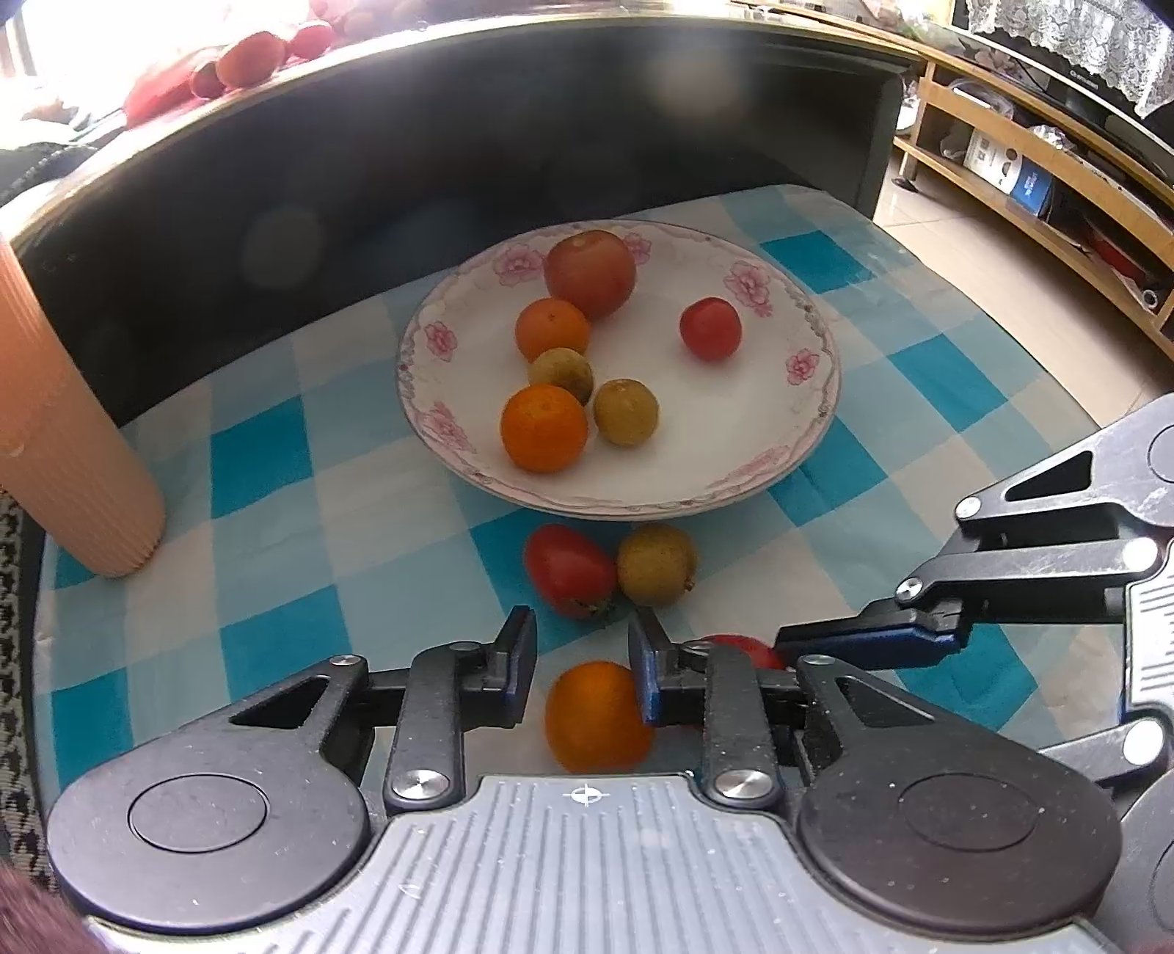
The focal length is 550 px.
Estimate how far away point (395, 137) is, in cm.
20.8
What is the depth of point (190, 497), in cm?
21.4
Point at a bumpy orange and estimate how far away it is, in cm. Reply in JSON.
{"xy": [595, 717], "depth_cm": 13.0}
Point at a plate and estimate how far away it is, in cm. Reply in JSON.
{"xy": [797, 455], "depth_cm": 17.7}
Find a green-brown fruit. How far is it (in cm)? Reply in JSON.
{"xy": [654, 563], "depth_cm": 16.9}
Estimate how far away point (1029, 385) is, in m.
0.238
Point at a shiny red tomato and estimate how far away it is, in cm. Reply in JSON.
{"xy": [568, 569], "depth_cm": 17.1}
